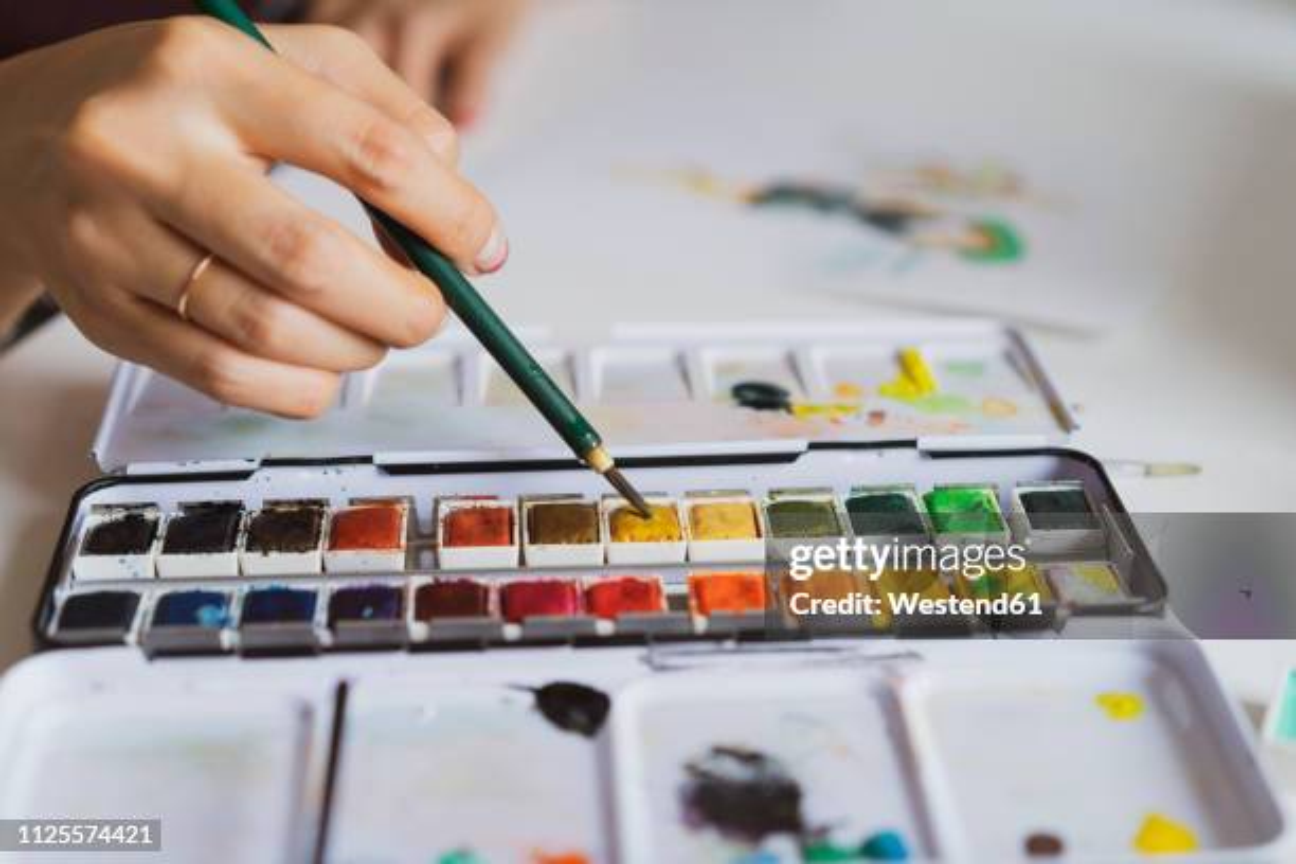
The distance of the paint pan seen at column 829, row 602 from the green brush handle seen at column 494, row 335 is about eighty-two millimetres.
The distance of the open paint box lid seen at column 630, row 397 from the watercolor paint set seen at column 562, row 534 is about fifty-two millimetres.
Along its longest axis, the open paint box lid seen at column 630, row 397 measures two hundred four millimetres.
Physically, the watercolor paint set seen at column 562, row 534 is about two hundred eleven millimetres in length.
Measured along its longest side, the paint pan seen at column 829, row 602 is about nineteen millimetres.
